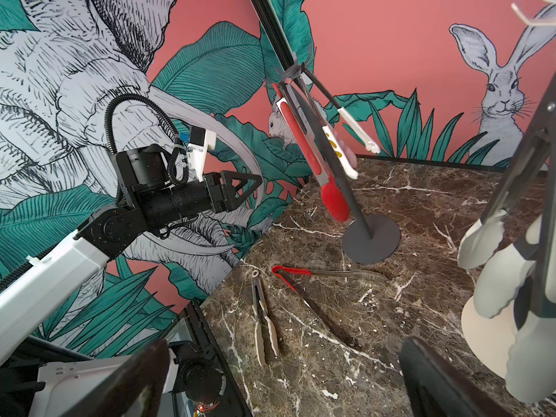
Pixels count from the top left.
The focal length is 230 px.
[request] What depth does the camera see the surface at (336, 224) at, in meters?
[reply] about 0.673 meters
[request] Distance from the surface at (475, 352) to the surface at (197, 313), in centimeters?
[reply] about 68.9 centimeters
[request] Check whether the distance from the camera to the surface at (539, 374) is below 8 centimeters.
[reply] no
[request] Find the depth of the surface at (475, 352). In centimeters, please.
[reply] about 34.9 centimeters
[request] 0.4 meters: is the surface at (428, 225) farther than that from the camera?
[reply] yes
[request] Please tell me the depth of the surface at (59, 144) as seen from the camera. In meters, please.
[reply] about 0.524 meters
